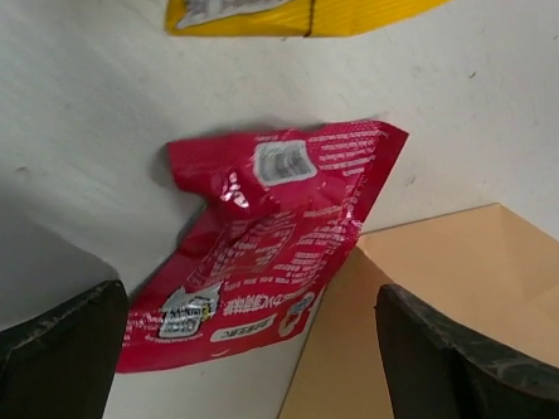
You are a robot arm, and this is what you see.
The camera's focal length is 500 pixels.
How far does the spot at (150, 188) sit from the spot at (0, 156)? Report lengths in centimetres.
Approximately 3.8 centimetres.
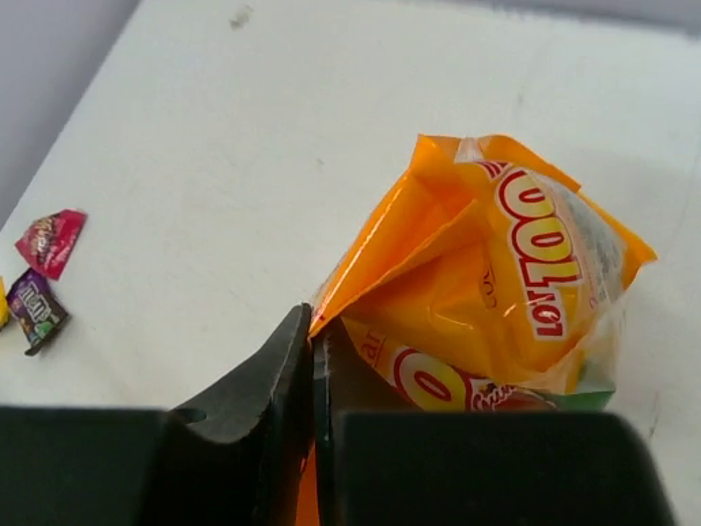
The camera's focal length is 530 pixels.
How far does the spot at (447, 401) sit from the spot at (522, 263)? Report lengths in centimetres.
Approximately 4.0 centimetres.
